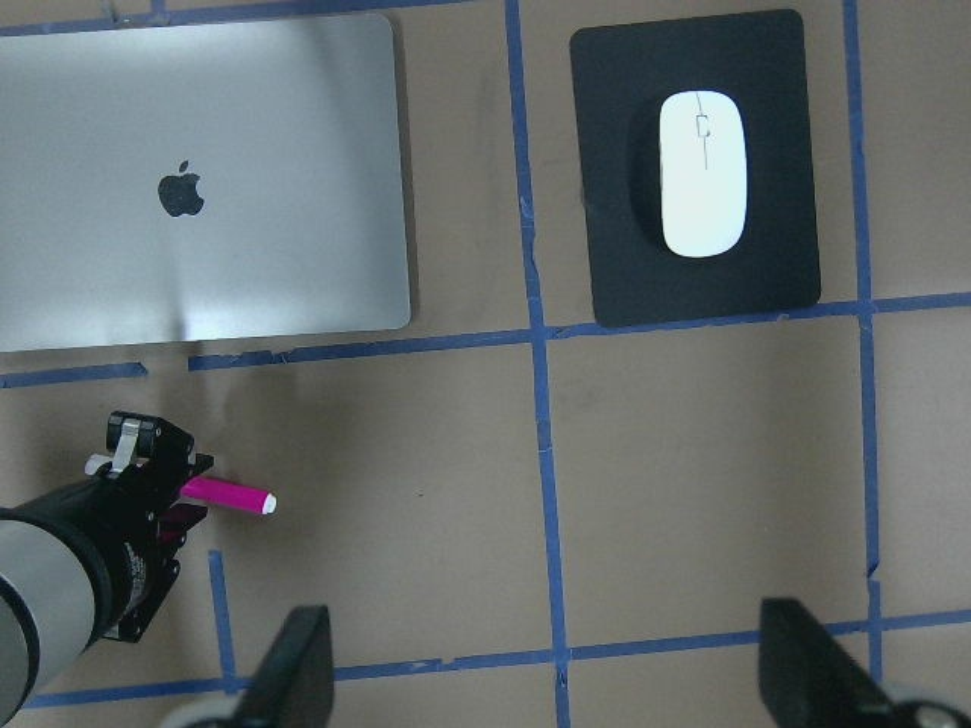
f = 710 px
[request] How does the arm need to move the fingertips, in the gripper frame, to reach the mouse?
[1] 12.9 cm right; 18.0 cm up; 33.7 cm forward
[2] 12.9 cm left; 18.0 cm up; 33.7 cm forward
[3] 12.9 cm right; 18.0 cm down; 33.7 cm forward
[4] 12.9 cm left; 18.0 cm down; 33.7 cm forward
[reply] 1
